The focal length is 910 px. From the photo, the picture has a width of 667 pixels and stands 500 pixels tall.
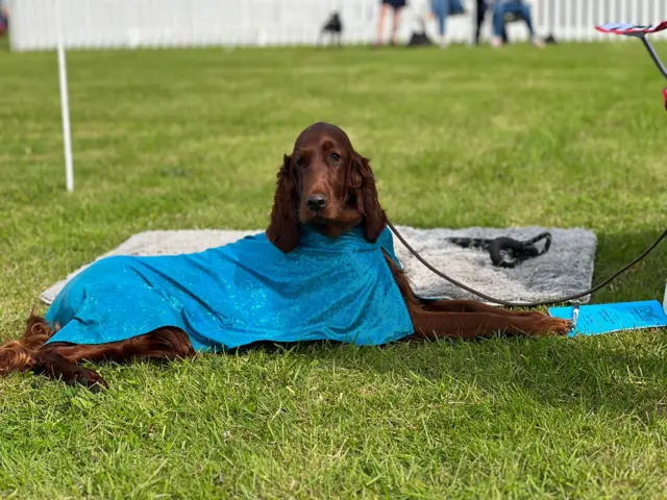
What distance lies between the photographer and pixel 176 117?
11266 millimetres

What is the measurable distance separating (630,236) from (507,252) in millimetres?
948

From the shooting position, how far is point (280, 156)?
8.66 metres

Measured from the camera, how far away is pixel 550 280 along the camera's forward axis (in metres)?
4.74

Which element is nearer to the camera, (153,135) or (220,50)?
(153,135)

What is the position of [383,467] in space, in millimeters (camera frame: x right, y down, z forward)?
(155, 680, 2861)

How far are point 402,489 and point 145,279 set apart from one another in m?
1.66

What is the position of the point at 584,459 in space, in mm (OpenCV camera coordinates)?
(780, 653, 2844)

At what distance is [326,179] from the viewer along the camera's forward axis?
3740 millimetres

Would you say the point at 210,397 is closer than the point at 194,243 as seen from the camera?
Yes

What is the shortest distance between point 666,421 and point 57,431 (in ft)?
6.87

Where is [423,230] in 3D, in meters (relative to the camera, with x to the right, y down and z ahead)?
(0.57, -0.12, 5.80)

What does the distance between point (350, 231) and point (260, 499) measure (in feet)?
4.95

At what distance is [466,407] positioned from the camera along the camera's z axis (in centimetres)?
325

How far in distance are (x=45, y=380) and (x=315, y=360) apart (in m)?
1.08

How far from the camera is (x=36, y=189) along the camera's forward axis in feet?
24.7

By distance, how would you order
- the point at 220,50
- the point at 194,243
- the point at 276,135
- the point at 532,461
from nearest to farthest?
the point at 532,461
the point at 194,243
the point at 276,135
the point at 220,50

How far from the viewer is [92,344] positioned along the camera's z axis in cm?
369

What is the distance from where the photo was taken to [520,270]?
16.2 ft

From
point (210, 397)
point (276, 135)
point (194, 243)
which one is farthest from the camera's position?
point (276, 135)

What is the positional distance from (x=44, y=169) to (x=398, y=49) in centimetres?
1243

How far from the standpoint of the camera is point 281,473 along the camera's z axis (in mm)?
2857

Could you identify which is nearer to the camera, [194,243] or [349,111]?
[194,243]
